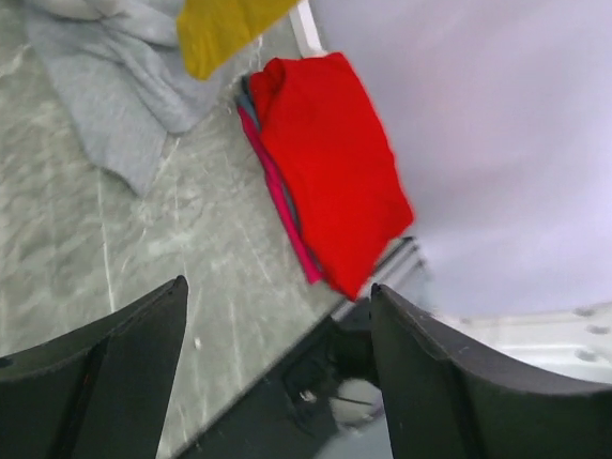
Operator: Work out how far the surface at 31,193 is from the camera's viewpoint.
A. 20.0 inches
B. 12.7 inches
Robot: B. 12.7 inches
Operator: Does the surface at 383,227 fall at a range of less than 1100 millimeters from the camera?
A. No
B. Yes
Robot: B. Yes
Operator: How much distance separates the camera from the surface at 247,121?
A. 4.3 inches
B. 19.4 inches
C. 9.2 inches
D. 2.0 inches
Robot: B. 19.4 inches
